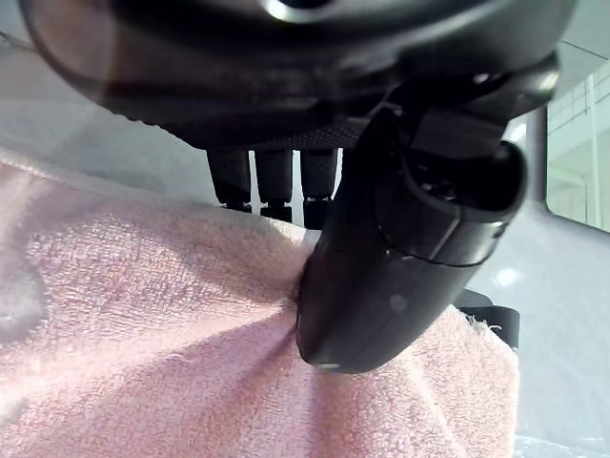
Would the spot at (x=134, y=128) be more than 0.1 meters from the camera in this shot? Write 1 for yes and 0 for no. 1
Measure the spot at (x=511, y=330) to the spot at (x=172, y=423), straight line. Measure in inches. 6.0 inches
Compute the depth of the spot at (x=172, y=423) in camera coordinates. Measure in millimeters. 82 millimeters
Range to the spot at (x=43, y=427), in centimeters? 7.7 centimeters
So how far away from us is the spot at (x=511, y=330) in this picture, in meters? 0.145 meters
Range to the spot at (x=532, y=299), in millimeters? 229 millimeters
